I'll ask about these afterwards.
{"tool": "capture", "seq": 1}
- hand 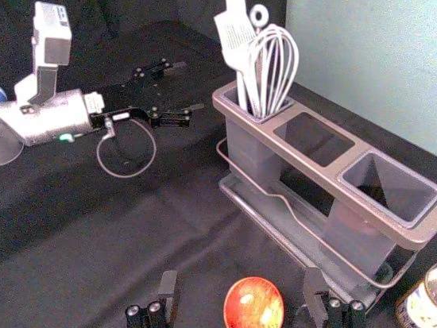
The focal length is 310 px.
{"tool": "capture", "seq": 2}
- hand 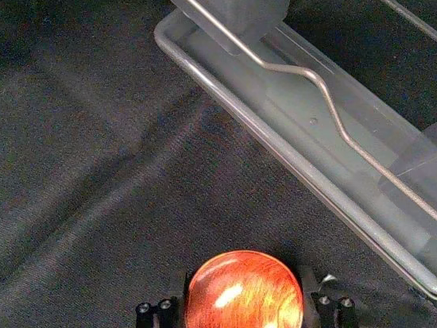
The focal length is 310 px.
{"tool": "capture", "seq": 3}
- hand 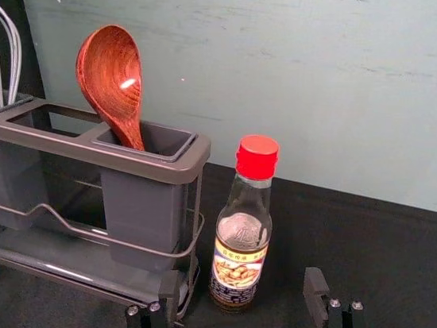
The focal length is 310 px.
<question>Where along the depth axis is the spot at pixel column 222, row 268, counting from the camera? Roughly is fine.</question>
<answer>265 millimetres</answer>
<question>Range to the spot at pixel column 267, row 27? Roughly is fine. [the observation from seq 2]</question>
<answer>157 millimetres</answer>
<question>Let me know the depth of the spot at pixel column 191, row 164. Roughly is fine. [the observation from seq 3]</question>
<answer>204 millimetres</answer>
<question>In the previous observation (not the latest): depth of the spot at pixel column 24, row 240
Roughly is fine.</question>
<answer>193 millimetres</answer>
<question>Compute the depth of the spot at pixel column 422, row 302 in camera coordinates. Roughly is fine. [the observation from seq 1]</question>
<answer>269 millimetres</answer>
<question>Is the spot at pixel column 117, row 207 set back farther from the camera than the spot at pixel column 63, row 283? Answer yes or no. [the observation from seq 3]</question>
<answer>no</answer>
